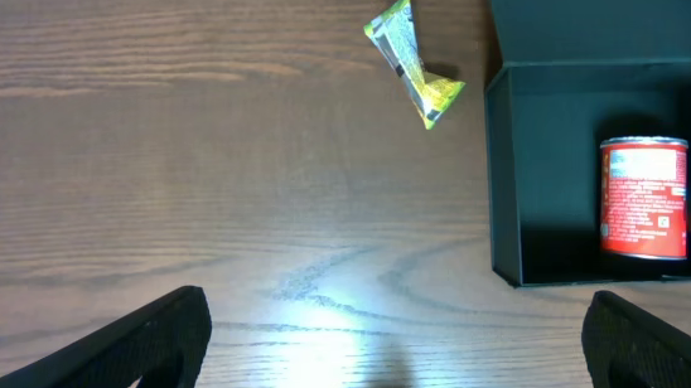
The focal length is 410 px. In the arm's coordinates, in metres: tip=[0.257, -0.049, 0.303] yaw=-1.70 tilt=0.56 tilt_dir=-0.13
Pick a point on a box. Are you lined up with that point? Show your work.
Box: at (622, 56)
Spot straight below the gripper: (392, 232)
Error right in the image ≈ 0.186 m
Error up in the image ≈ 0.150 m
Image right, in the arm's axes = (cos(yaw), sin(yaw)) = (cos(-1.70), sin(-1.70)) = (-0.129, -0.992)
Image up, in the arm's axes = (-sin(yaw), cos(yaw)) = (0.992, -0.129)
Move = error right · image right + error up · image up = 0.186 · (-0.129, -0.992) + 0.150 · (0.992, -0.129) = (0.125, -0.204) m
Target = tip + move = (0.257, -0.049) + (0.125, -0.204) = (0.382, -0.253) m
Distance to move = √(0.125² + (-0.204)²) = 0.239 m
Lined up (within 0.02 m)? 0.239 ≥ 0.02, so no
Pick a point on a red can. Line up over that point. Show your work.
Red can: at (644, 173)
Spot straight below the gripper: (392, 232)
Error right in the image ≈ 0.212 m
Error up in the image ≈ 0.056 m
Image right, in the arm's axes = (cos(yaw), sin(yaw)) = (cos(-1.70), sin(-1.70)) = (-0.129, -0.992)
Image up, in the arm's axes = (-sin(yaw), cos(yaw)) = (0.992, -0.129)
Move = error right · image right + error up · image up = 0.212 · (-0.129, -0.992) + 0.056 · (0.992, -0.129) = (0.028, -0.218) m
Target = tip + move = (0.257, -0.049) + (0.028, -0.218) = (0.285, -0.267) m
Distance to move = √(0.028² + (-0.218)²) = 0.220 m
Lined up already (within 0.02 m)? 0.220 ≥ 0.02, so no
